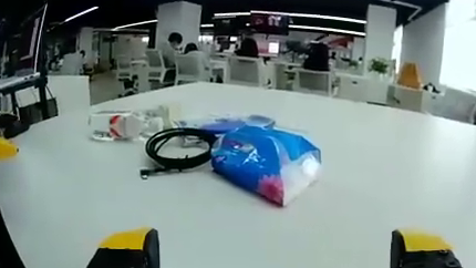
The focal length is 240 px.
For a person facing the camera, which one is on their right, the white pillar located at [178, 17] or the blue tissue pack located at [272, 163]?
the white pillar
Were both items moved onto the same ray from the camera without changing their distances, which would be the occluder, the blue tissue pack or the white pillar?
the blue tissue pack
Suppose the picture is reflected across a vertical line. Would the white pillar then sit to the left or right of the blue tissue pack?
right
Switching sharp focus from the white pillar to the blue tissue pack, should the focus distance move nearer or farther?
nearer
